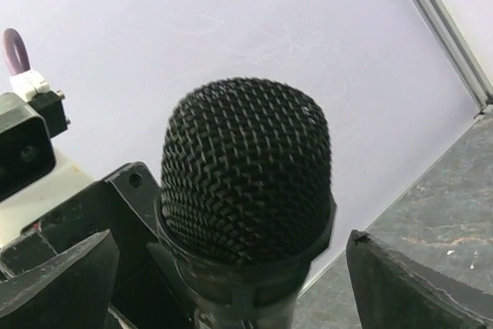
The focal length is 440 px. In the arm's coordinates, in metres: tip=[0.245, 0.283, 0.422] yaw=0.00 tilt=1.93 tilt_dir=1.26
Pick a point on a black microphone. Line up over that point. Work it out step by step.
Black microphone: at (244, 212)
Where the gripper would land: below the image
Error right in the image ≈ 0.022 m
Error up in the image ≈ -0.037 m, ignoring height (the point only appears above the landing spot because of the viewpoint)
Image right, in the arm's axes = (cos(yaw), sin(yaw)) = (cos(0.00), sin(0.00)) = (1.000, 0.000)
Image up, in the arm's axes = (-sin(yaw), cos(yaw)) = (0.000, 1.000)
Move = error right · image right + error up · image up = 0.022 · (1.000, 0.000) + (-0.037) · (0.000, 1.000) = (0.022, -0.037) m
Goal = tip + move = (0.245, 0.283) + (0.022, -0.037) = (0.267, 0.246) m
Length of the move = √(0.022² + (-0.037)²) = 0.043 m
Already lined up (within 0.02 m)? 0.043 ≥ 0.02, so no
